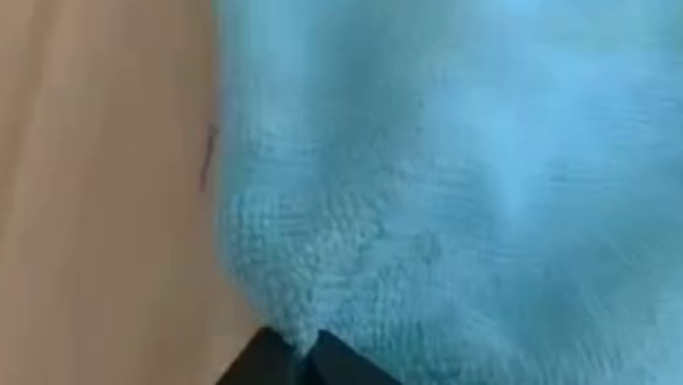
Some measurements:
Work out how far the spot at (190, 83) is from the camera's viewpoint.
approximately 14.0 cm
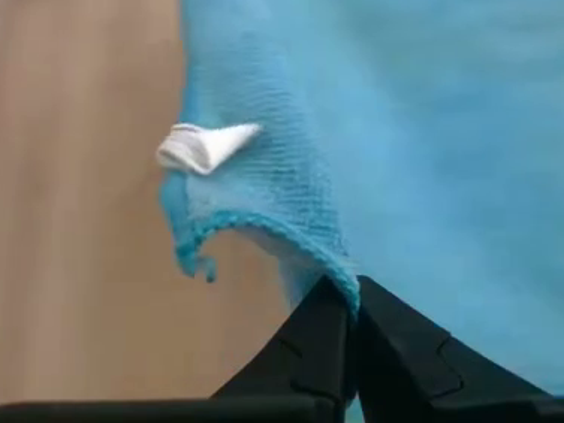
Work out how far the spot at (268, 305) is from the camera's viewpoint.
approximately 20.7 cm
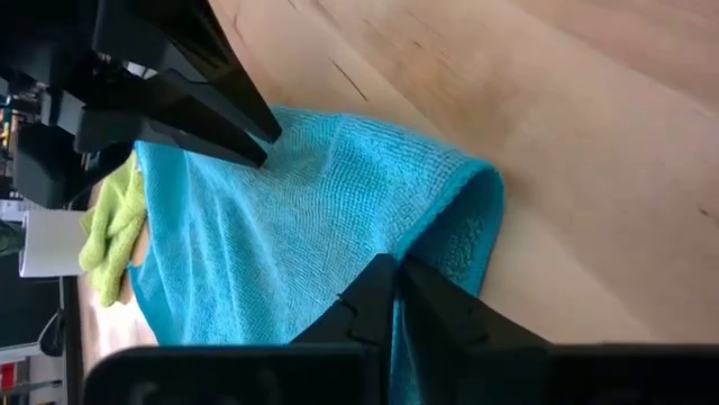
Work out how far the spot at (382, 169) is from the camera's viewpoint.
approximately 13.4 cm
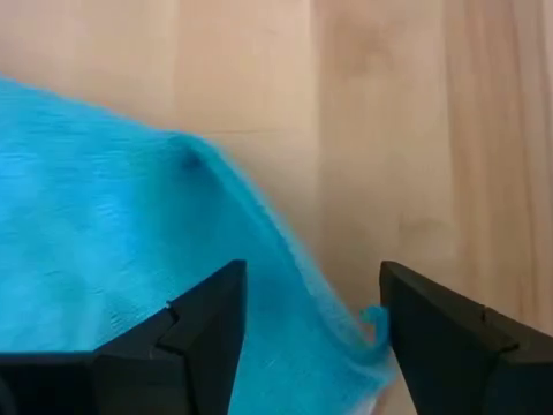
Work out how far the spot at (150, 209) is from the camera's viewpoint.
approximately 12.1 cm
